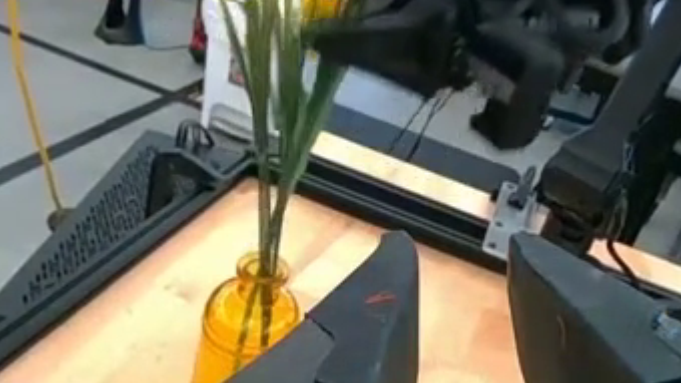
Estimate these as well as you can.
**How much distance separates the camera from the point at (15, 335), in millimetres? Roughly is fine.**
486

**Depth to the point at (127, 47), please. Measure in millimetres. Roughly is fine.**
3580

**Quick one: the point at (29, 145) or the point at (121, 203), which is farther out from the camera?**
point at (29, 145)

